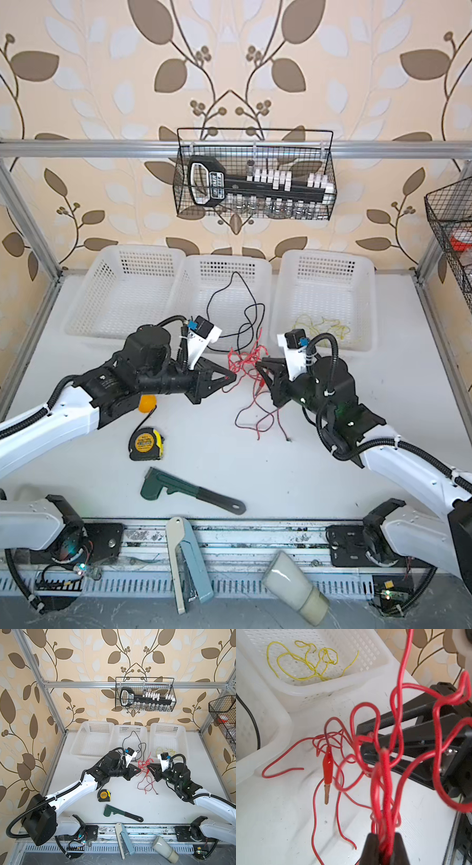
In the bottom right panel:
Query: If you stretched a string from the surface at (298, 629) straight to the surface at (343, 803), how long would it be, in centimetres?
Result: 39 centimetres.
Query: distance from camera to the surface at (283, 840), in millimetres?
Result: 266 millimetres.
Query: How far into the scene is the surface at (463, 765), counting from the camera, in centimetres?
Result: 13 centimetres.
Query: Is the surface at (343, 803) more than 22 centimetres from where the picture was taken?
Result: Yes.
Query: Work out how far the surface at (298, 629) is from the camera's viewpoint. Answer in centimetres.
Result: 45 centimetres.
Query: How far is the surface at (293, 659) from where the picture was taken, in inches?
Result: 16 inches.
